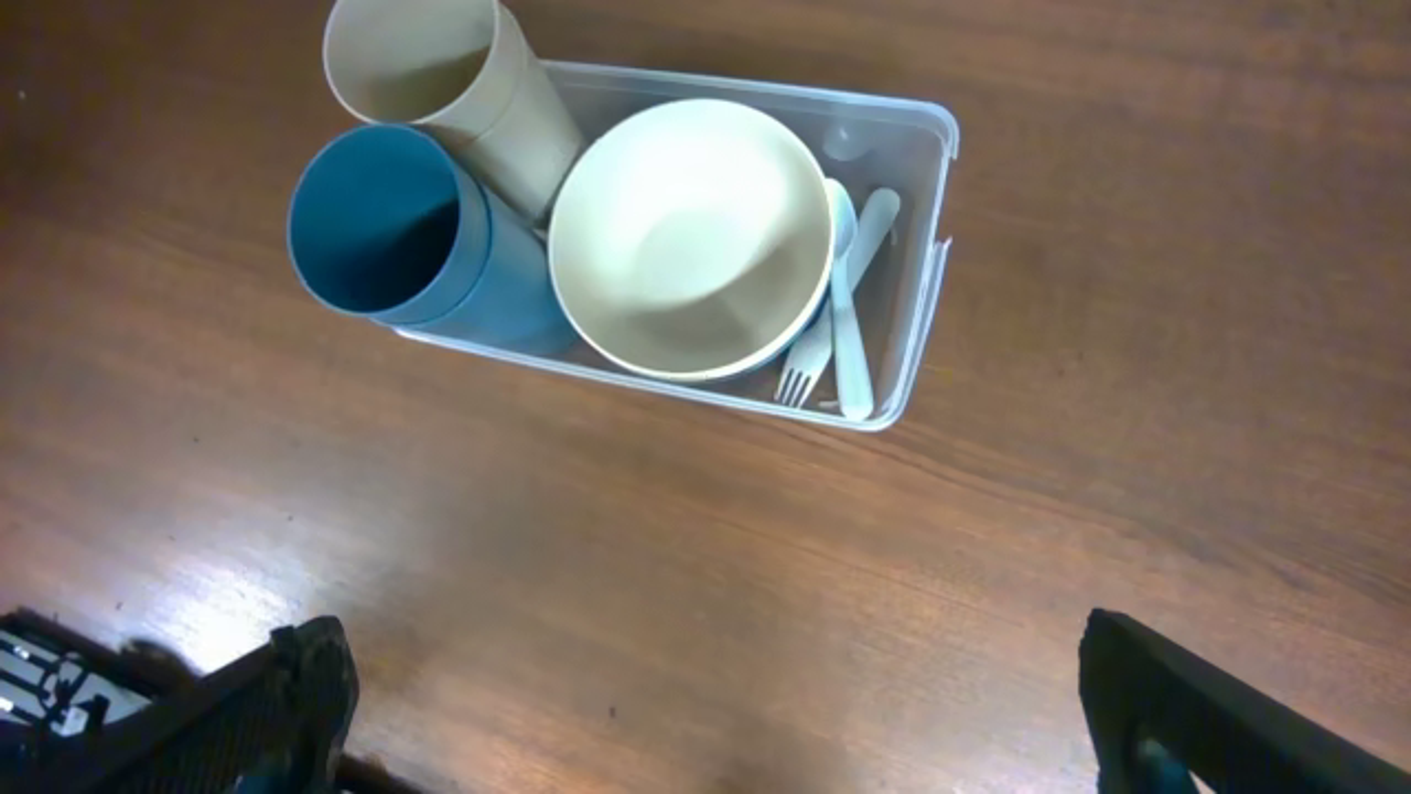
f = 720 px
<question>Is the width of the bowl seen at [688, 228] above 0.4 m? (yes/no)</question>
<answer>no</answer>
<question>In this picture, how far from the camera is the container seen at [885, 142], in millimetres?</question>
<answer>435</answer>
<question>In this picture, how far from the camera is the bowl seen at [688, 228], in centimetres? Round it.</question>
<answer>49</answer>
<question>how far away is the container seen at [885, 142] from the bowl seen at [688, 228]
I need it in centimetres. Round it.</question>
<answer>14</answer>
